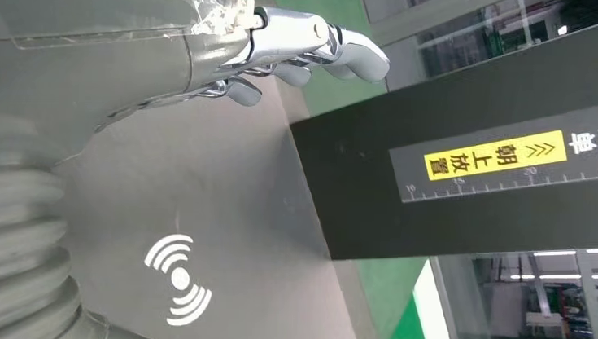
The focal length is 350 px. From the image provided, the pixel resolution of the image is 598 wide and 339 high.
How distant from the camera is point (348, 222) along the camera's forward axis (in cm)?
34.3

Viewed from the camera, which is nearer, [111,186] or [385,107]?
[111,186]

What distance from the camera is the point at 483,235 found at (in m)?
0.277

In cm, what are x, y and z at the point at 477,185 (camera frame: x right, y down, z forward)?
(13.9, 1.2, 27.1)

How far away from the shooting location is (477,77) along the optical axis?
0.255 m

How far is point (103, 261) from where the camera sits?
0.182 metres

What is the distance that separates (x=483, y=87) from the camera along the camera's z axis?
254mm

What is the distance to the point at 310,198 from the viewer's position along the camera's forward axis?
14.05 inches

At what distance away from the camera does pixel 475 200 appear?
0.274 metres

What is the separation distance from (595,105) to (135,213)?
294mm

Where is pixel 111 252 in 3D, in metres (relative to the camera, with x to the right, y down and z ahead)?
(-0.101, 0.044, 0.186)

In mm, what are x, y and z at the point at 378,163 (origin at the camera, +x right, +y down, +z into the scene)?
(71, -5, 310)

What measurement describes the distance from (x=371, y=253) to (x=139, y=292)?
0.215m

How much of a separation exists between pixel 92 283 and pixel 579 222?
310 millimetres

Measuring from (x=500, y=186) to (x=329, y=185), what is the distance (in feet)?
0.483

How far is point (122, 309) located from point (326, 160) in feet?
0.697

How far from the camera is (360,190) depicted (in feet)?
1.072

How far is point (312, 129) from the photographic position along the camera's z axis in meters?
0.340

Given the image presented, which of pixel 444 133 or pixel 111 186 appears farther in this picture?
pixel 444 133

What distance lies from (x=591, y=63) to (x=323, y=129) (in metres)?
0.200
